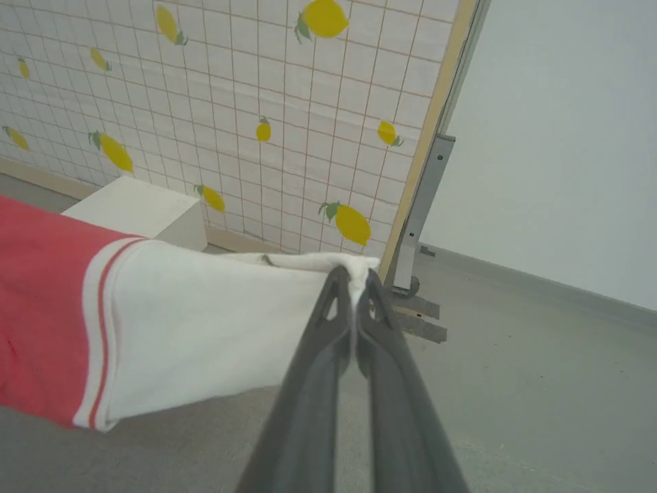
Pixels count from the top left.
From the lens, the metal stand at (419, 220) is about 79.4 centimeters away.
Between the surface at (252, 116) and the white box at (138, 209), the one that lies farther from the camera is the white box at (138, 209).
In camera coordinates, the surface at (304, 187) has a depth of 70.2 centimeters.
The surface at (128, 329) has a depth from the camera of 15.3 centimeters.
In the real scene, the metal stand at (419, 220) and the white box at (138, 209) are separated by 64.1 centimeters, point to point.
In terms of distance to the camera, between the surface at (551, 310) and the surface at (534, 381) the larger belongs to the surface at (551, 310).
The estimated distance from the surface at (551, 310) to the surface at (96, 159) is 122.8 centimeters.
